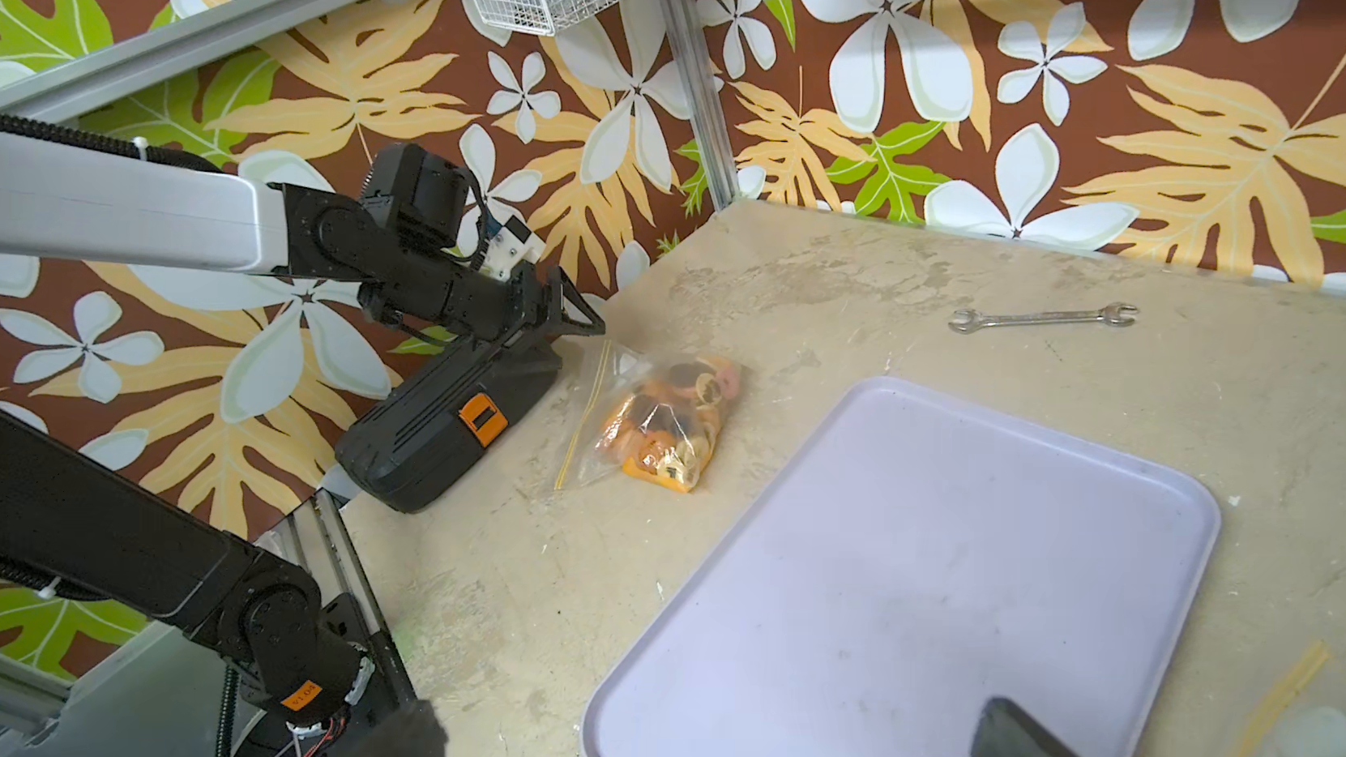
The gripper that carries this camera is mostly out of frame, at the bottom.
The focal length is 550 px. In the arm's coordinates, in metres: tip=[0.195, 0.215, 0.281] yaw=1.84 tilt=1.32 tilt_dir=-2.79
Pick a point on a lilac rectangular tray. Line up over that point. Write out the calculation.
Lilac rectangular tray: pixel (960, 558)
Spot straight below the gripper: below the picture
Error right in the picture ≈ 0.105 m
Error up in the picture ≈ 0.190 m
Picture right, in the arm's axes = (cos(yaw), sin(yaw)) = (cos(1.84), sin(1.84)) = (-0.266, 0.964)
Picture up, in the arm's axes = (-sin(yaw), cos(yaw)) = (-0.964, -0.266)
Move = error right × picture right + error up × picture up = 0.105 × (-0.266, 0.964) + 0.190 × (-0.964, -0.266) = (-0.211, 0.051) m
Goal = tip + move = (0.195, 0.215) + (-0.211, 0.051) = (-0.016, 0.266) m
Length of the move = √((-0.211)² + 0.051²) = 0.217 m
Lined up already (within 0.02 m)? 0.217 ≥ 0.02, so no
